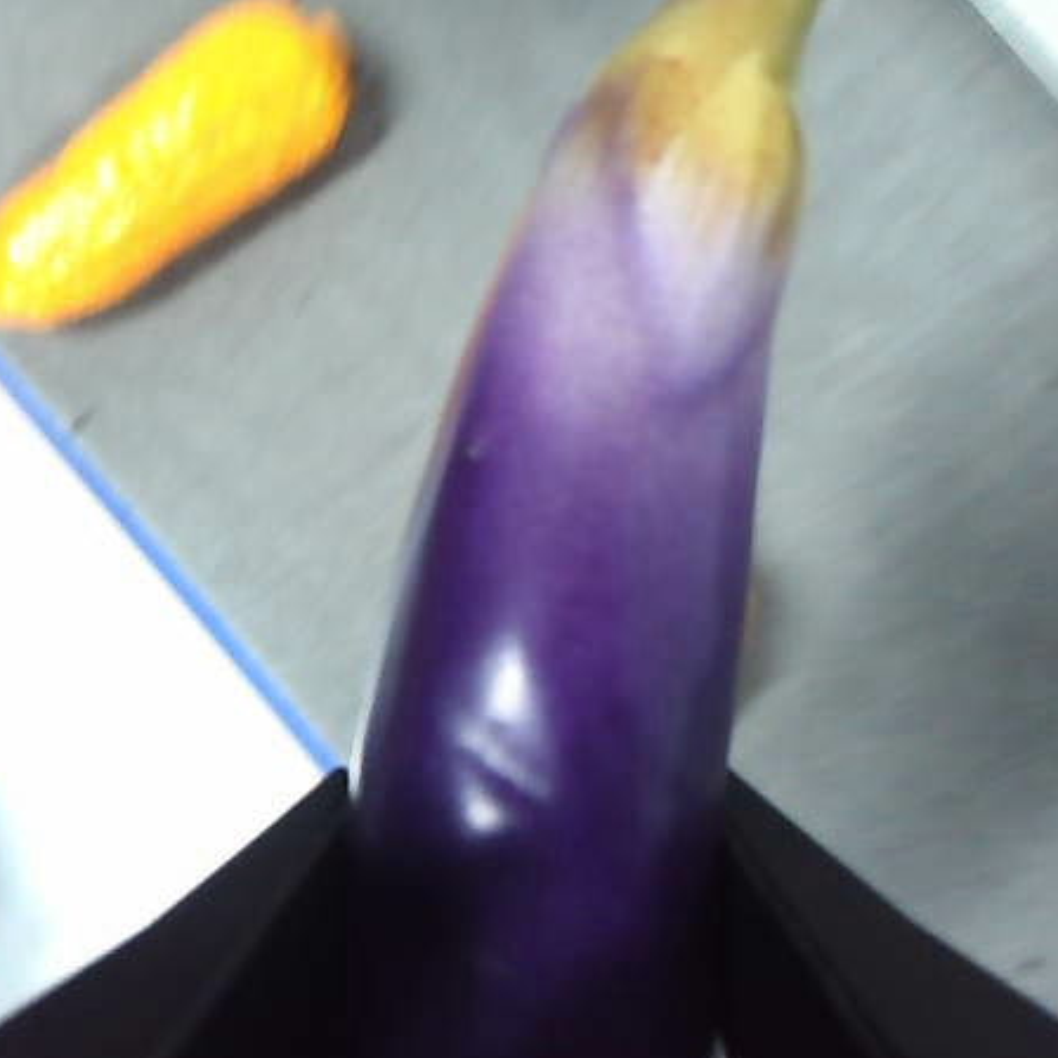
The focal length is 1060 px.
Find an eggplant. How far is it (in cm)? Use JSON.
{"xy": [541, 747], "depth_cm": 8.7}
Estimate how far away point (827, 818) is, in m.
0.338
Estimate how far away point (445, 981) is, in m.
0.086
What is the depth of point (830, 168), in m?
0.347
